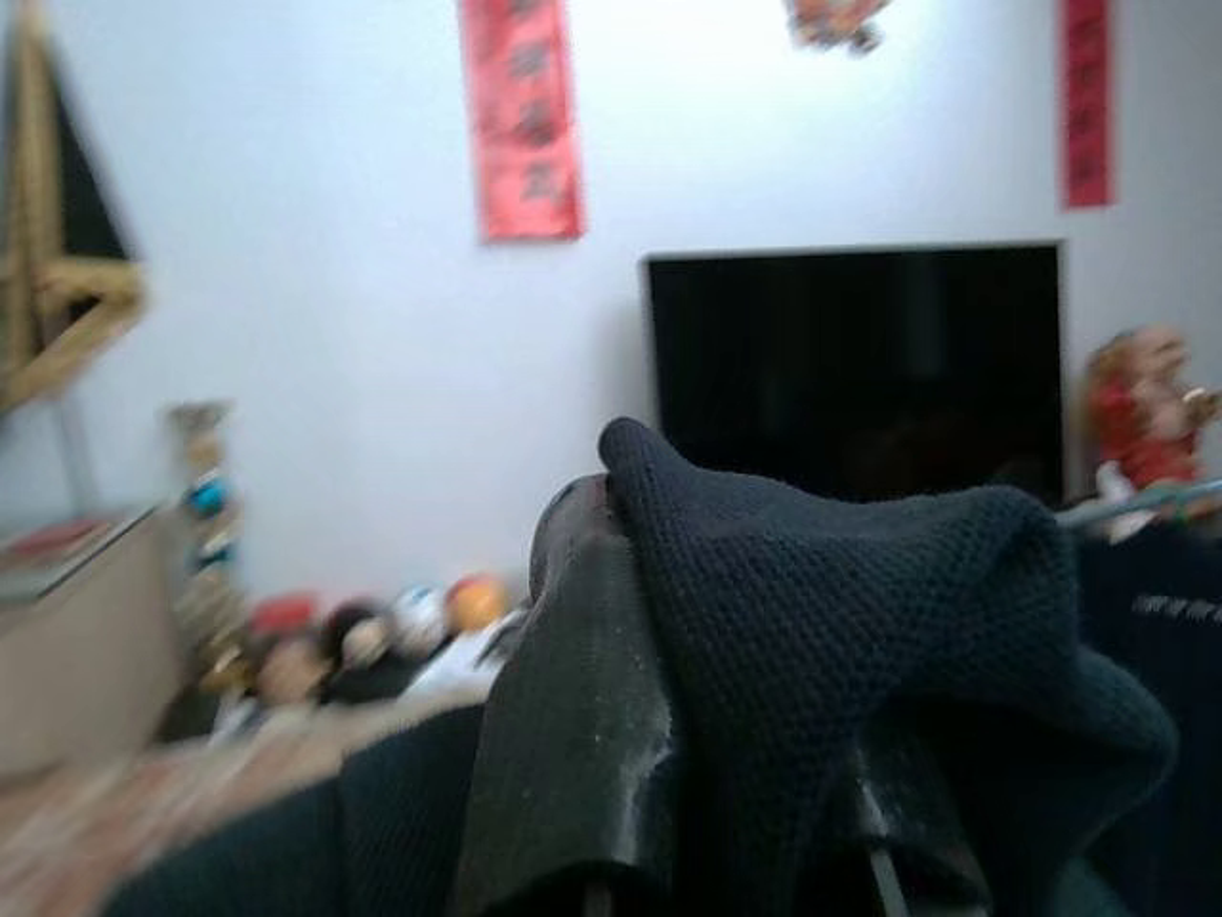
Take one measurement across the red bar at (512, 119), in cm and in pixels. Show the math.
True size: about 16.4 cm
Edge pixels: (473, 123), (572, 114)
Size in pixels = sqrt((572 - 473)^2 + (123 - 114)^2) = 99 px
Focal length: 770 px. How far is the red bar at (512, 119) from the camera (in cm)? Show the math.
Distance from the camera = focal length * true size / size in pixels = 770 * 16.4 / 99 = 127.6 cm
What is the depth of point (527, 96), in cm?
125.8
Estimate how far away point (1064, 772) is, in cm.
6.9
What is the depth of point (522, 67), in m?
1.249
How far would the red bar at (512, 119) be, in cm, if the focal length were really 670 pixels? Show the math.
Distance from the camera = focal length * true size / size in pixels = 670 * 16.4 / 99 = 111.0 cm
